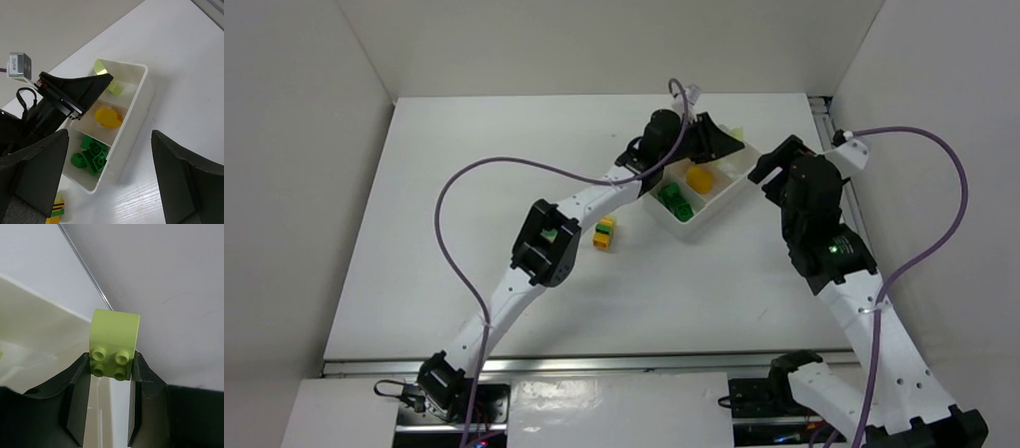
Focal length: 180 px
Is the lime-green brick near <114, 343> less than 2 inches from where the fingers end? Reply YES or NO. YES
